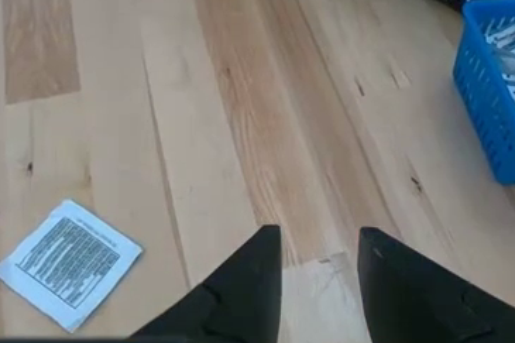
On which side, left or right, of the fingers is the small white packet at pixel <65, 268>? Reply in plain English. Answer: The small white packet at pixel <65, 268> is positioned to the gripper's left.
Determine if the end effector, advanced 2 inches along its pointing direction, would still be short of the small white packet at pixel <65, 268>. Reply YES or NO. Answer: YES
